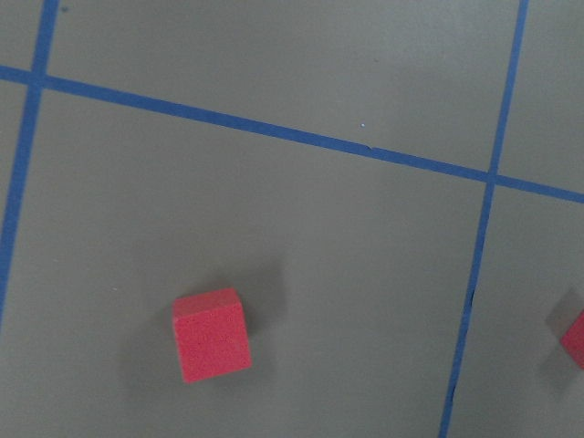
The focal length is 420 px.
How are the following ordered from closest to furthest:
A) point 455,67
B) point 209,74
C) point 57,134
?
point 57,134 < point 209,74 < point 455,67

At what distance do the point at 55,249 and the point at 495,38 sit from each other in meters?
0.43

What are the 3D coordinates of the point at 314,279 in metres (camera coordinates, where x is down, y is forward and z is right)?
(0.052, 0.373, 0.020)

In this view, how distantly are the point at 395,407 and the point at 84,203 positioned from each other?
12.98 inches

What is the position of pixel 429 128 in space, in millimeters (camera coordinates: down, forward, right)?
(-86, 394, 128)

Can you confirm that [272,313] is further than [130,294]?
Yes

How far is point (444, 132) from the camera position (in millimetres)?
398

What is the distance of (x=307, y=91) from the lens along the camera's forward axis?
0.36 metres

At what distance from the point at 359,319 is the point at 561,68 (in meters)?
0.33

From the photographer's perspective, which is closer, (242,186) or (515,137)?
(242,186)

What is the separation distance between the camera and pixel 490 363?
16.93 inches

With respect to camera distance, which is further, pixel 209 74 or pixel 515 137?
pixel 515 137

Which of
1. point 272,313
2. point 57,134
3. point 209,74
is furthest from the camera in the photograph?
point 272,313

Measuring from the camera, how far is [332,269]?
1.235 ft

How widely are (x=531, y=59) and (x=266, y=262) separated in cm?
33.0

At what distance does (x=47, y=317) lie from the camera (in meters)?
0.32

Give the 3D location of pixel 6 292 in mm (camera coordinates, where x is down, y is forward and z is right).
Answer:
(52, 309, -209)

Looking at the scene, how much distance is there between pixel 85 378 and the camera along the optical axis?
0.33 metres

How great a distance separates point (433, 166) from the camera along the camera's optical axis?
397 mm

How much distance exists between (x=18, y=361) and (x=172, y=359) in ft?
0.36

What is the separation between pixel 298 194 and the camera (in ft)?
1.19

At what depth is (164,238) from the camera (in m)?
0.34

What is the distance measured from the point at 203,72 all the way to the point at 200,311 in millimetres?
186
